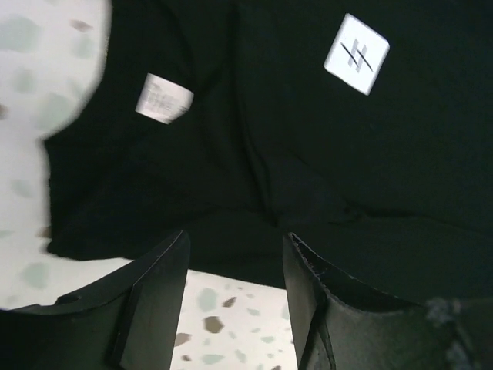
**Question:** How far forward of the tool tip is the small white neck label, along the tool axis, in centimeters? Answer in a sentence.
**Answer:** Ignoring sideways offset, the small white neck label is ahead of the fingertips along the tool axis by 11.6 centimetres.

**Question:** Do I correct left or right to get aligned with the small white neck label? Answer in a sentence.
**Answer:** Relative to the gripper, the small white neck label is on the left.

